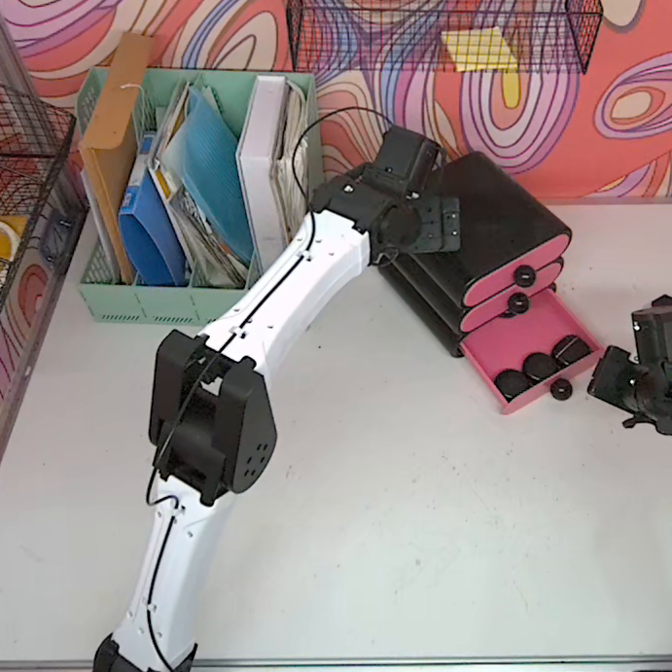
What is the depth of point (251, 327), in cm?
58.3
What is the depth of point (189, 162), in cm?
91.9
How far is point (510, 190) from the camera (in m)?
1.015
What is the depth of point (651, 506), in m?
0.902
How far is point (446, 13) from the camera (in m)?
1.010
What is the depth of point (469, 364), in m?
0.999
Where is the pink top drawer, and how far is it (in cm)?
(524, 273), 92.9 cm
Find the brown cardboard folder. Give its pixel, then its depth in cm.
(110, 157), 82.3 cm
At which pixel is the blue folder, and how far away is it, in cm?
(154, 243), 94.9 cm
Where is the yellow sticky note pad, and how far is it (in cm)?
(482, 49), 93.0 cm
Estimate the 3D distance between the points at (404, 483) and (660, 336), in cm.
37.5
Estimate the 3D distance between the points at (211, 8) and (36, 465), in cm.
66.1
